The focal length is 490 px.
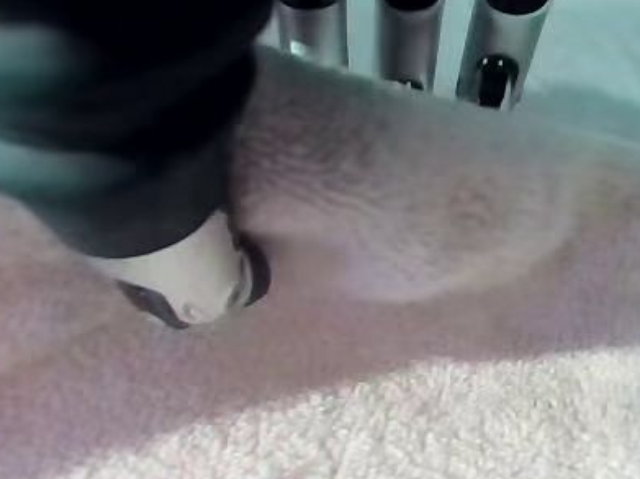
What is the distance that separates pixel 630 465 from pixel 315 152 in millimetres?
118

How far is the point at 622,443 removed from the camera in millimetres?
132

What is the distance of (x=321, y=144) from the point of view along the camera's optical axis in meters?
0.10

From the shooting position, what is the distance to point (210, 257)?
9.1cm

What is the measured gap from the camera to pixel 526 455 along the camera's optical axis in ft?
0.42

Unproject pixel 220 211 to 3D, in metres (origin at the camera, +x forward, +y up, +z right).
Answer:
(0.090, 0.005, -0.018)

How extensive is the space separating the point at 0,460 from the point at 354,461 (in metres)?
0.09

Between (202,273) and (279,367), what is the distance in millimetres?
43

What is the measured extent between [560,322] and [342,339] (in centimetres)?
6.1

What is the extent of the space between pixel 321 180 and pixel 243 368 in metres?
0.05

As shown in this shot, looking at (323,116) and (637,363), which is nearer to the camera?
(323,116)

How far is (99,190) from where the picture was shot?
0.06 meters

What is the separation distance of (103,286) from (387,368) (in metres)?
0.07

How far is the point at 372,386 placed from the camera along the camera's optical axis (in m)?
0.13

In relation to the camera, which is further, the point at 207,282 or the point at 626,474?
the point at 626,474

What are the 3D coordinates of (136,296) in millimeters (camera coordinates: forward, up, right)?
(96, -11, -35)

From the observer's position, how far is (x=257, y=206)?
10.3cm

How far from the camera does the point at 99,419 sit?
12.3 centimetres

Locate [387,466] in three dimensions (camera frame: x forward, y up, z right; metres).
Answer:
(0.125, -0.057, 0.017)

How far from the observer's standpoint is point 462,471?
12.7cm
